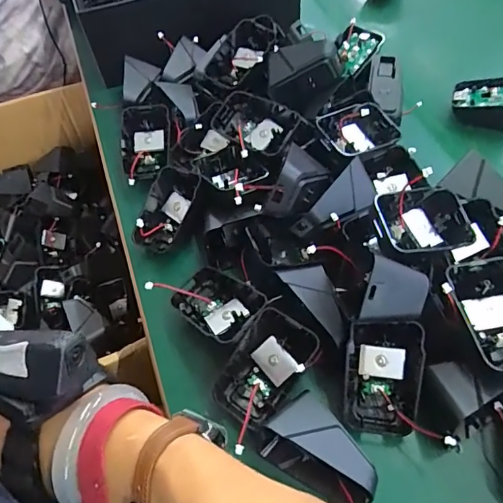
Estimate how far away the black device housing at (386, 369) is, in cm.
28.3
